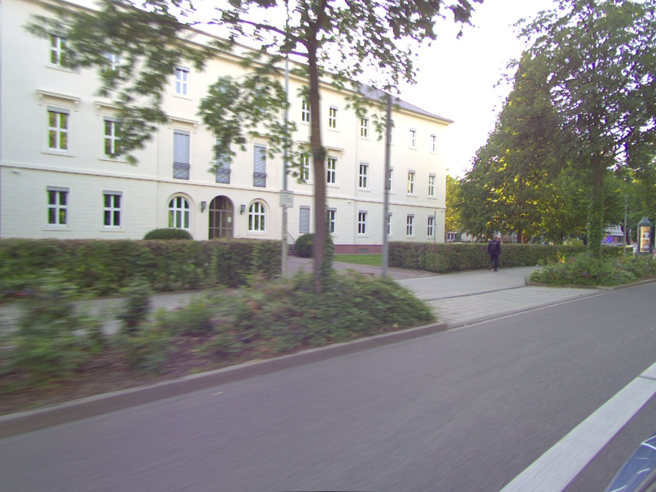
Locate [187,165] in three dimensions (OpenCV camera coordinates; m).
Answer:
(-9.02, -4.95, 26.06)

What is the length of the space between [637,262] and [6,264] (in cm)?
2187

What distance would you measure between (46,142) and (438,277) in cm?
2105

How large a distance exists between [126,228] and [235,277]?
50.2 feet

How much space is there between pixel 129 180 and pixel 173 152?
10.7ft

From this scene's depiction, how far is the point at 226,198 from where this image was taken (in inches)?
1094

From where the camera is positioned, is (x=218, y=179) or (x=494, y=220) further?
(x=494, y=220)

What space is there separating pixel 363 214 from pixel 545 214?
1423 centimetres

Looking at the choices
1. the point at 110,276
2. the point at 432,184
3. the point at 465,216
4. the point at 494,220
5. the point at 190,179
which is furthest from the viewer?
the point at 432,184

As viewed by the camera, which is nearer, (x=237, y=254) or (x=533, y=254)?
(x=237, y=254)

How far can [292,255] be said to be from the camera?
26448 mm

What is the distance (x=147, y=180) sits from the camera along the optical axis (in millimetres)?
24426

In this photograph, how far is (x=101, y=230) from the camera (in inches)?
906

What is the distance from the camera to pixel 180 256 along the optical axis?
1046 centimetres

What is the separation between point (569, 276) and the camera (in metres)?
14.6

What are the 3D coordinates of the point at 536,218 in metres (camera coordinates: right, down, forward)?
(14.42, -1.83, 28.23)

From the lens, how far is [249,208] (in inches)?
1139

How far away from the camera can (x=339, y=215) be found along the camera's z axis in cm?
3344

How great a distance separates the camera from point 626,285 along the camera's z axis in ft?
47.3

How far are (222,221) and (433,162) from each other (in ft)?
72.2

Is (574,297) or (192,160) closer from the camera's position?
(574,297)

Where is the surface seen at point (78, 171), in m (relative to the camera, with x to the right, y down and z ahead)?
(-13.56, -3.89, 22.10)

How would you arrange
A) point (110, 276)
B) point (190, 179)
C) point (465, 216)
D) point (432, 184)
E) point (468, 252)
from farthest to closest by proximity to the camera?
point (432, 184) > point (465, 216) > point (190, 179) > point (468, 252) > point (110, 276)
